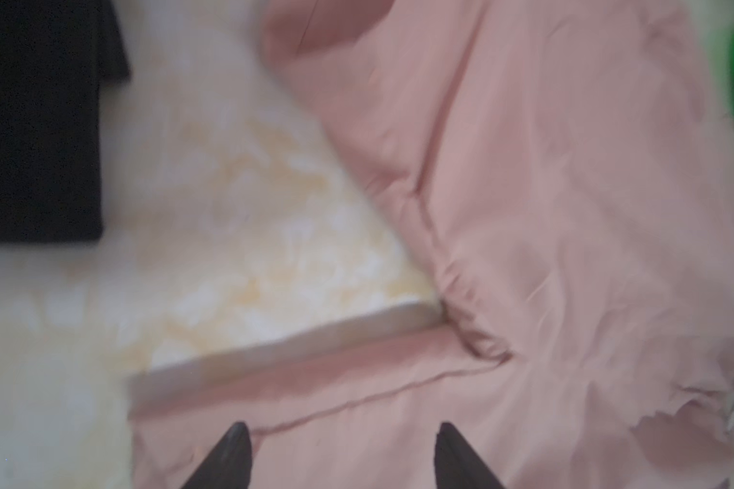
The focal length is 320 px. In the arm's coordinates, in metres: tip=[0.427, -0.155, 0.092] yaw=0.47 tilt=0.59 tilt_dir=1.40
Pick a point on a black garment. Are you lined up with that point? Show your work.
Black garment: pixel (6, 38)
Spot straight below the gripper: (281, 362)
Offset right in the image ≈ -0.095 m
Offset up in the image ≈ 0.116 m
Image right, in the arm's axes = (cos(yaw), sin(yaw)) = (cos(0.47), sin(0.47)) = (0.892, 0.453)
Image up, in the arm's axes = (-sin(yaw), cos(yaw)) = (-0.453, 0.892)
Move = offset right × image right + offset up × image up = -0.095 × (0.892, 0.453) + 0.116 × (-0.453, 0.892) = (-0.137, 0.060) m
Goal = tip + move = (0.427, -0.155) + (-0.137, 0.060) = (0.290, -0.095) m
Length of the move = √((-0.137)² + 0.060²) = 0.150 m
Lined up (within 0.02 m)? 0.150 ≥ 0.02, so no
